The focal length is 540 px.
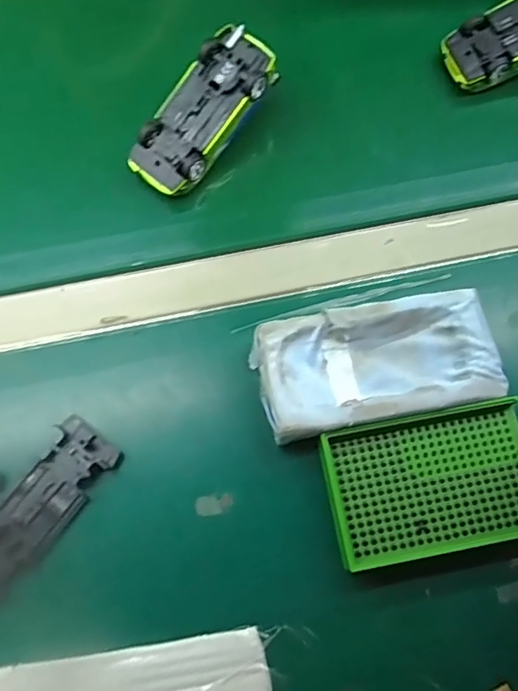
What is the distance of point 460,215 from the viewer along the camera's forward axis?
431 millimetres

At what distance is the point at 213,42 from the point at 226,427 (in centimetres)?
29.2

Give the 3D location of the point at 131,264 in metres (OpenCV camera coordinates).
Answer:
(-0.209, -0.127, 0.904)

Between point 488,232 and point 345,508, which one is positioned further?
point 488,232

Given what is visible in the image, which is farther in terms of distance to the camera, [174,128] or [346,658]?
[174,128]

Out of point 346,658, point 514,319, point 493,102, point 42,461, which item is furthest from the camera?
point 493,102

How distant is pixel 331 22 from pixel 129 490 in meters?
0.507

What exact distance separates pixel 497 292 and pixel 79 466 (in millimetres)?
328

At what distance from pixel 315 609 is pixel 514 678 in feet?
0.436

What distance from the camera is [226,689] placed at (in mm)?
320

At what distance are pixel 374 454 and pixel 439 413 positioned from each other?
5.2cm

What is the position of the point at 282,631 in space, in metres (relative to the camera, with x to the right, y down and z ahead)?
(0.015, 0.186, 0.333)

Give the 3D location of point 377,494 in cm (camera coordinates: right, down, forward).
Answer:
(7.9, 10.0, 35.1)

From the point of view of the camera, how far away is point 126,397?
38.2 cm

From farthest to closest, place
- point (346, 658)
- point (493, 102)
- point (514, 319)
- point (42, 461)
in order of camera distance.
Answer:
point (493, 102)
point (514, 319)
point (42, 461)
point (346, 658)

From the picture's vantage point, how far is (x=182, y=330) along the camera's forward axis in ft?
1.317

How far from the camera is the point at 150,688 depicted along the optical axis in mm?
317

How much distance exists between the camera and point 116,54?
2.834 ft

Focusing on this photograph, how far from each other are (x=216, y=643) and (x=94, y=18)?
0.851 m

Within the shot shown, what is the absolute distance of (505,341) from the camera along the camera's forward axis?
40.7cm

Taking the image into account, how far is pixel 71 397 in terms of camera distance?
0.381 metres

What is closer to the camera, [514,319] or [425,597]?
[425,597]

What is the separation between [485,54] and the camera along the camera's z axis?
46.7 cm
